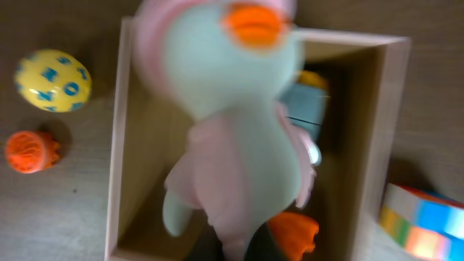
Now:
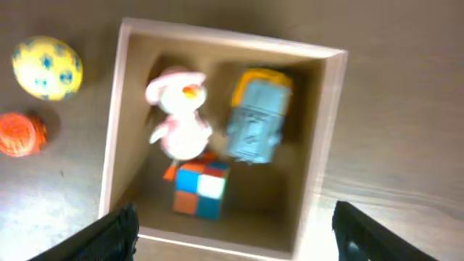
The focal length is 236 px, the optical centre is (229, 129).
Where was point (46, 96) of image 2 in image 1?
[53, 108]
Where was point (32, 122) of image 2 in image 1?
[42, 140]
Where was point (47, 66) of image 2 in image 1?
[51, 80]
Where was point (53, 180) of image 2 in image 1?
[66, 199]
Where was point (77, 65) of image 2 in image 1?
[84, 76]
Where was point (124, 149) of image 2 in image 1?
[134, 169]
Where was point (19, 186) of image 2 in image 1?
[34, 205]
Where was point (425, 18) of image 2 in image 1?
out of view
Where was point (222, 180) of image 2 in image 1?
hidden
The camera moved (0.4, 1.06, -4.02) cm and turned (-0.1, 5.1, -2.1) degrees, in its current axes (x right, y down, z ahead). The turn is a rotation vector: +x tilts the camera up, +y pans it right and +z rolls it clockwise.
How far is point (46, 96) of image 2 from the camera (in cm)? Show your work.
Same point in image 1: (53, 108)
Lens distortion: small
Corrected for the turn = (53, 108) rotated by (0.1, -5.1, 2.1) degrees = (19, 99)
Disparity in x = 19 - 46 = -27 px
Pixels from centre = 19 - 229 = -210 px
Depth = (focal length · move right - pixels from centre · move ahead) / disparity = (236 · 0.4 - (-210) · (-4.02)) / (-27) = (94.4 - 844.2) / (-27) = -749.8 / (-27) = 27.8 cm
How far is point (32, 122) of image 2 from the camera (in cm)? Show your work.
Same point in image 1: (42, 140)
Lens distortion: small
Corrected for the turn = (42, 140) rotated by (0.1, -5.1, 2.1) degrees = (5, 133)
Disparity in x = 5 - 32 = -27 px
Pixels from centre = 5 - 229 = -224 px
Depth = (focal length · move right - pixels from centre · move ahead) / disparity = (236 · 0.4 - (-224) · (-4.02)) / (-27) = (94.4 - 900.48) / (-27) = -806.08 / (-27) = 29.9 cm
